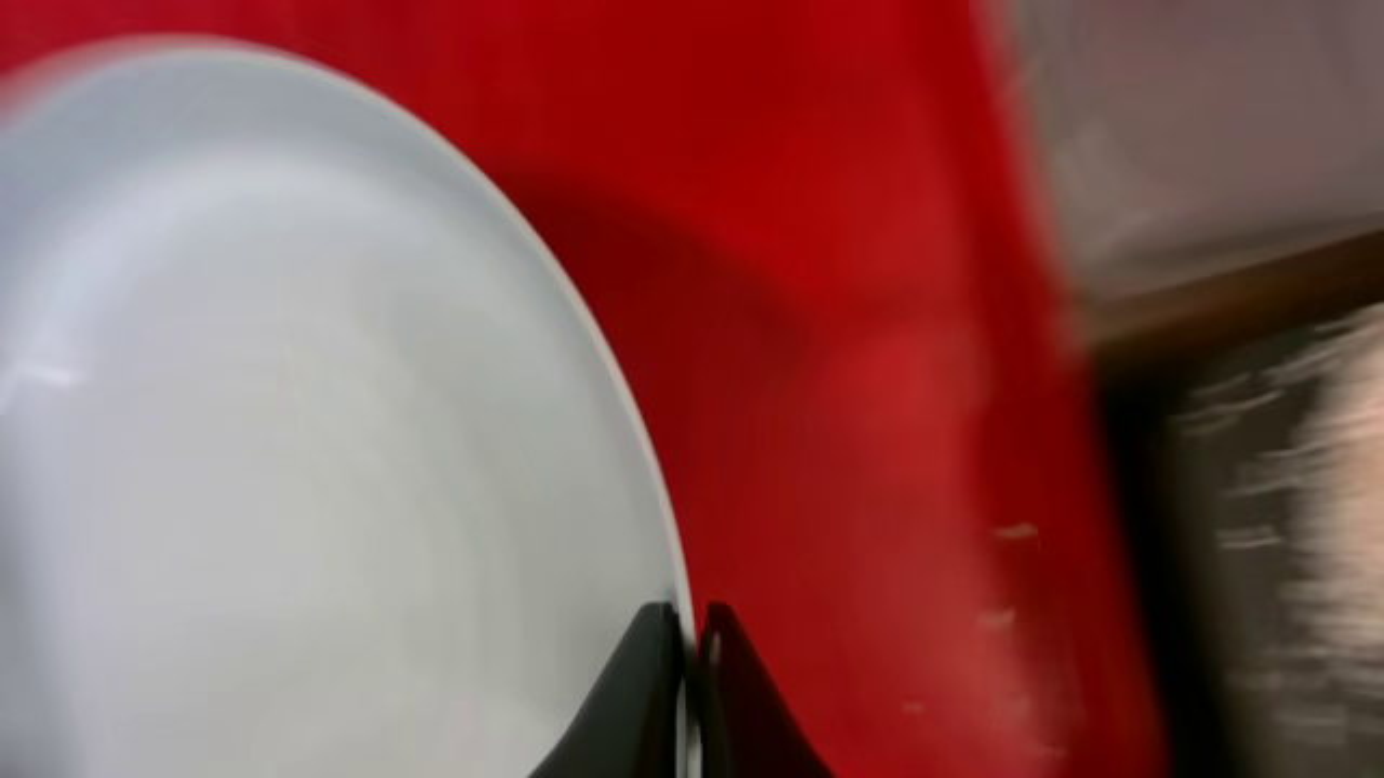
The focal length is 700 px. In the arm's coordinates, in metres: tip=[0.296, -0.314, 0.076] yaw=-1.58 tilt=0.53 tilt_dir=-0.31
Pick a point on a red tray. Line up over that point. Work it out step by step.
Red tray: pixel (868, 325)
Going straight down, the gripper lands at: (631, 541)
Offset right in the image ≈ 0.062 m
Offset up in the image ≈ 0.057 m
Image right, in the arm's axes = (cos(yaw), sin(yaw)) = (cos(-1.58), sin(-1.58)) = (-0.009, -1.000)
Image up, in the arm's axes = (-sin(yaw), cos(yaw)) = (1.000, -0.009)
Move = offset right * image right + offset up * image up = 0.062 * (-0.009, -1.000) + 0.057 * (1.000, -0.009) = (0.056, -0.063) m
New position = tip + move = (0.296, -0.314) + (0.056, -0.063) = (0.352, -0.377) m
Length of the move = sqrt(0.056^2 + (-0.063)^2) = 0.084 m
Lined up before the move (within 0.02 m)? 0.084 >= 0.02, so no
